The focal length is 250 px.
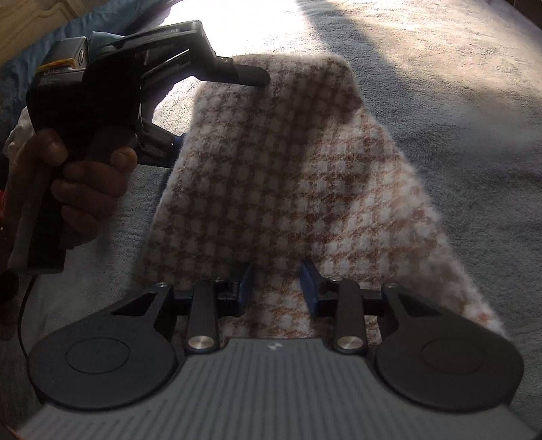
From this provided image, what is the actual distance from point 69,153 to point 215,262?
5.03 inches

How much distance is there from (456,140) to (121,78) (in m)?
0.27

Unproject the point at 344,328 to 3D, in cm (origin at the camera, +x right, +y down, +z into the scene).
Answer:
(2.1, 3.2, 6.6)

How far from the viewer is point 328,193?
0.578 ft

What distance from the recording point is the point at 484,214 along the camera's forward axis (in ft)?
0.50

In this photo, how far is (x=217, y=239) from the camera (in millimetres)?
170

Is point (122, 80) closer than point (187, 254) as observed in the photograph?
Yes

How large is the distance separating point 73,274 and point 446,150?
1.431 ft

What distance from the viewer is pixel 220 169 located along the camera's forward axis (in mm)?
171

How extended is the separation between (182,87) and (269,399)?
368mm

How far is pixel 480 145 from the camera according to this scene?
0.17 metres

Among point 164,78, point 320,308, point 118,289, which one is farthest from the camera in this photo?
point 118,289

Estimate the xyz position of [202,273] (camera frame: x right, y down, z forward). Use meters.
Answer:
(-0.046, 0.039, 0.164)

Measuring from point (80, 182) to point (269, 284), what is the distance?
0.14 meters

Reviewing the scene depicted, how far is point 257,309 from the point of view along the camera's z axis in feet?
0.49

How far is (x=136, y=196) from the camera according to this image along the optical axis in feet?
0.86

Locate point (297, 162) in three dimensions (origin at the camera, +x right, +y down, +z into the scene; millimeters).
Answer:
(20, -39, 186)

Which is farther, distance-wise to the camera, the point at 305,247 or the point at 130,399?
the point at 305,247

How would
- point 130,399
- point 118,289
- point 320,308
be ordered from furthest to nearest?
point 118,289
point 320,308
point 130,399

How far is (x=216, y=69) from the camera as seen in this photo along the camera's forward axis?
142 mm

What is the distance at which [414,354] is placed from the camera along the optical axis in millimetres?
49

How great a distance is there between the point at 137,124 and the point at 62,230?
0.09 meters
